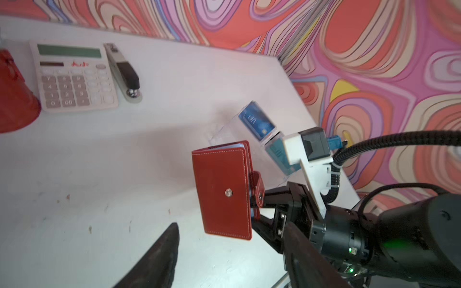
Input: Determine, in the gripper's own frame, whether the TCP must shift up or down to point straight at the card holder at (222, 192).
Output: Down.
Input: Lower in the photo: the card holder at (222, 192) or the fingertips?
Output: The fingertips.
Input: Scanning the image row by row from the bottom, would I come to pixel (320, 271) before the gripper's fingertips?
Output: Yes.
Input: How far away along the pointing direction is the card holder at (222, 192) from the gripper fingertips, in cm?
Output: 8.9 centimetres.
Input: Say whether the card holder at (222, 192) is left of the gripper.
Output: Yes.
